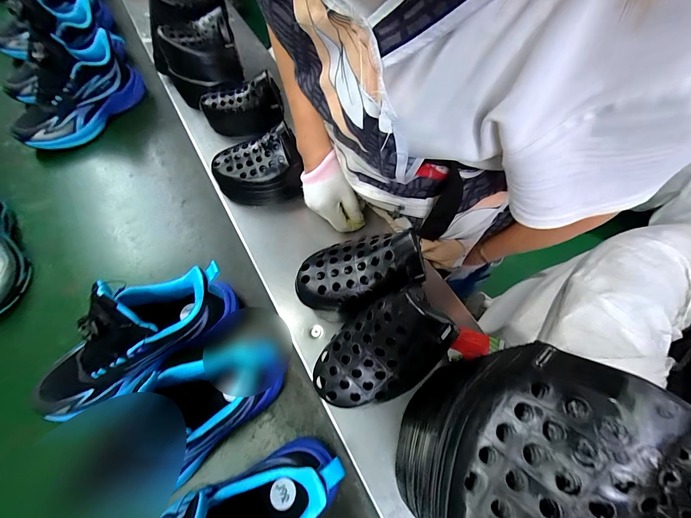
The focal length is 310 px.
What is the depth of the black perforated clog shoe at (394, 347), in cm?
27.6
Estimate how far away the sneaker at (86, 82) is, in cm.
56.0
